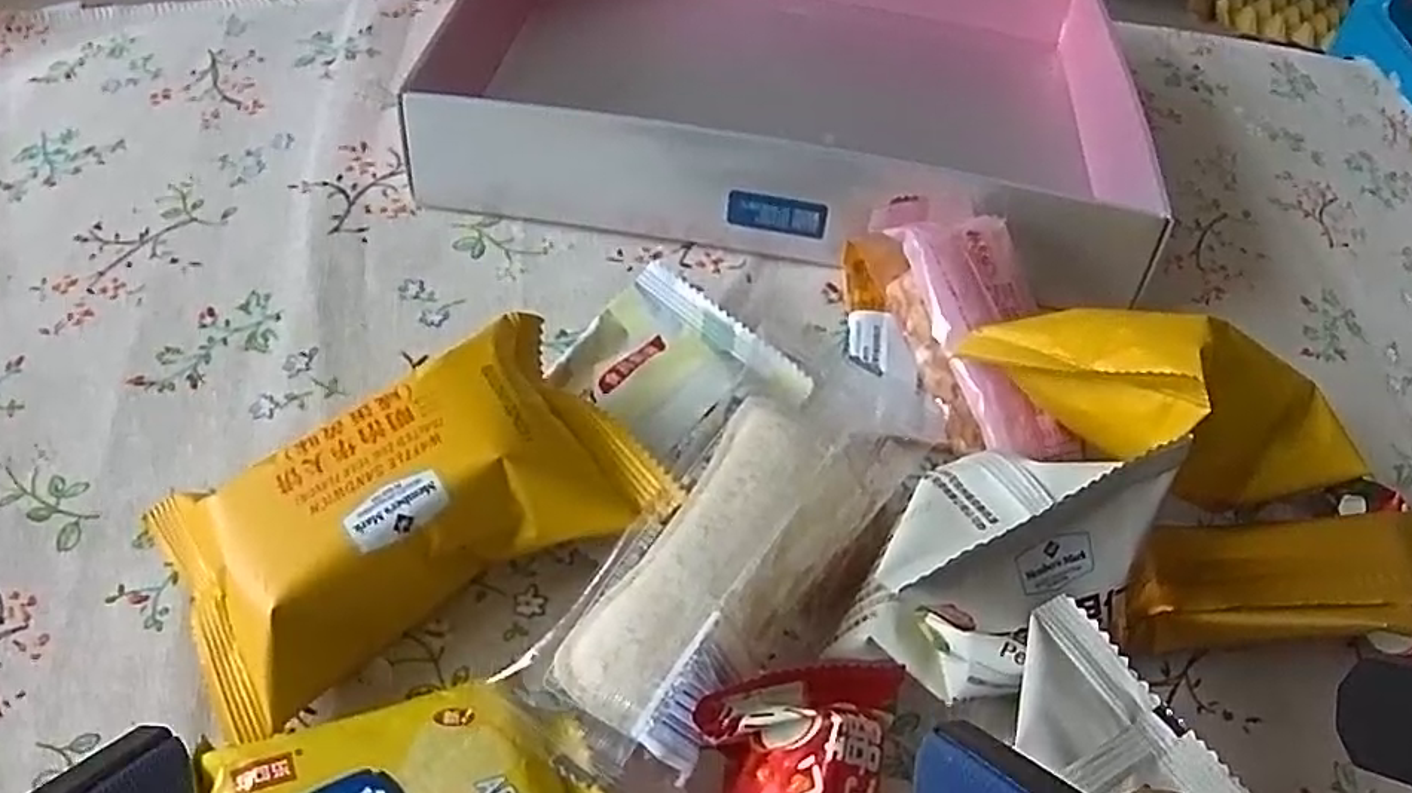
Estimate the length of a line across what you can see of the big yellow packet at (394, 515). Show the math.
Physical size ~ 11.6 cm
Edge pixels: (192, 630), (591, 405)
Size in the image = sqrt((591 - 192)**2 + (630 - 405)**2) = 458 px
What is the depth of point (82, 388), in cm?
32.7
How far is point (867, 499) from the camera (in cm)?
26.2
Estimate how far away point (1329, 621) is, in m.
0.229
